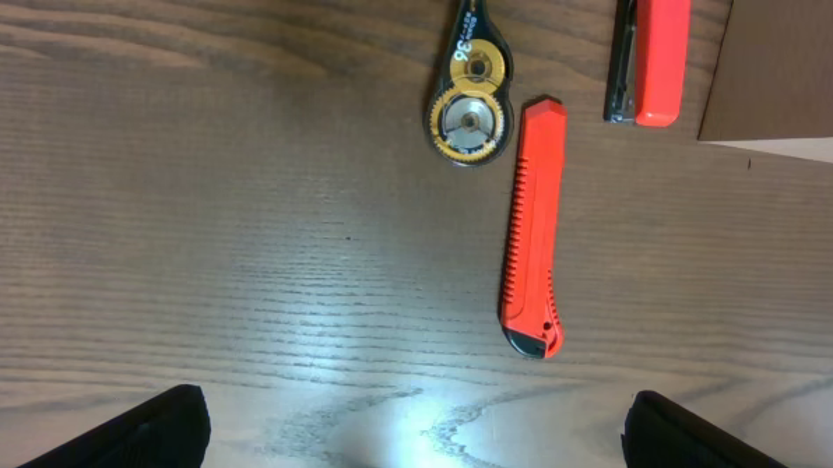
[INFO] offset from gripper axis to the stapler seen at x=649, y=60: Right 11.4 centimetres and up 6.0 centimetres
[INFO] sideways move to the red utility knife seen at x=530, y=320: Right 6.8 centimetres
[INFO] lens-to-red utility knife seen at x=530, y=320 distance: 26.5 centimetres
